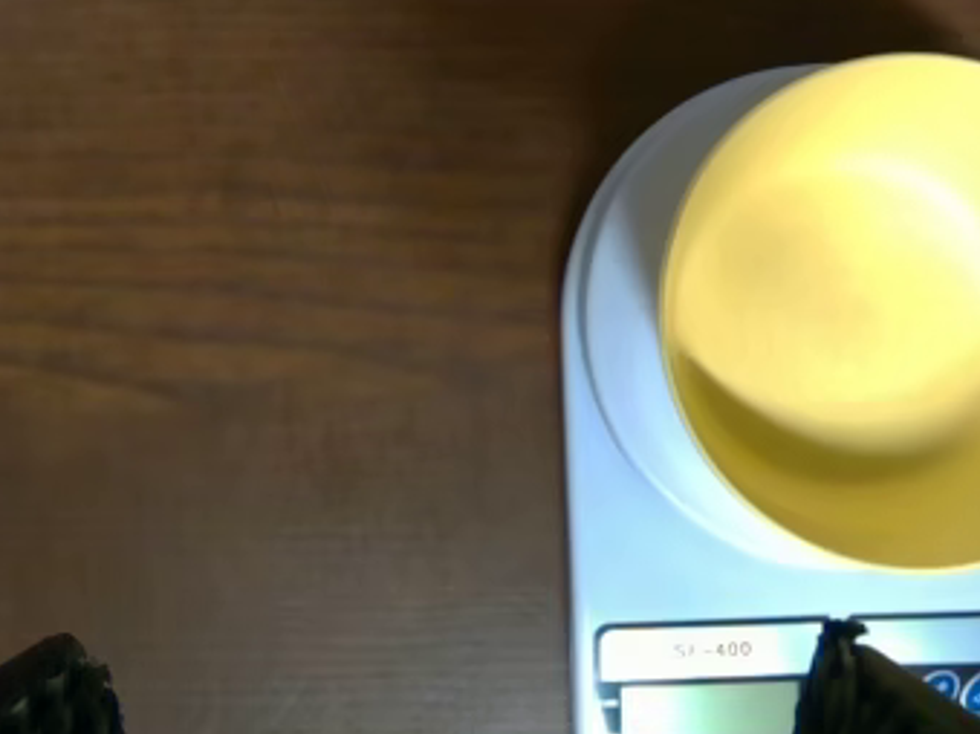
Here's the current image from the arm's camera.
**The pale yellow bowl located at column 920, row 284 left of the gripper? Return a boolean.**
false

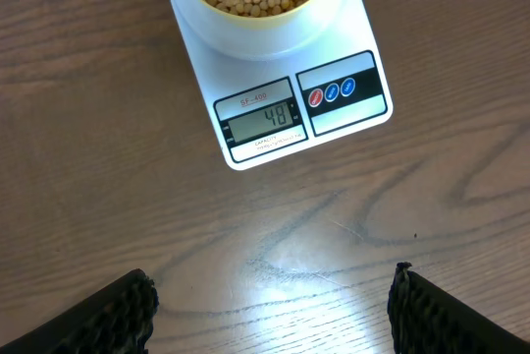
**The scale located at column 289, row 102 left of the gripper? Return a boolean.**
false

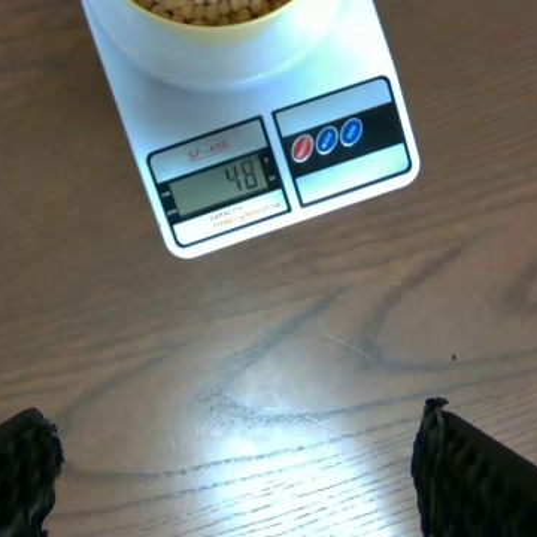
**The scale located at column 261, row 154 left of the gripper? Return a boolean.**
false

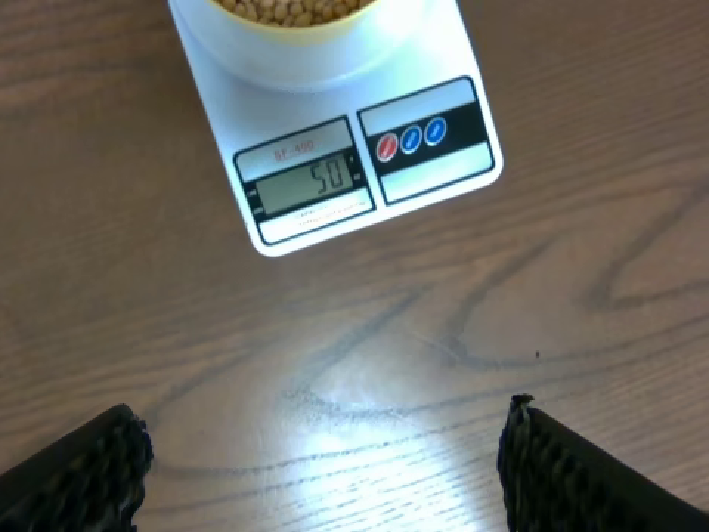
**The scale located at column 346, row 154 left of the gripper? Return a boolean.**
false

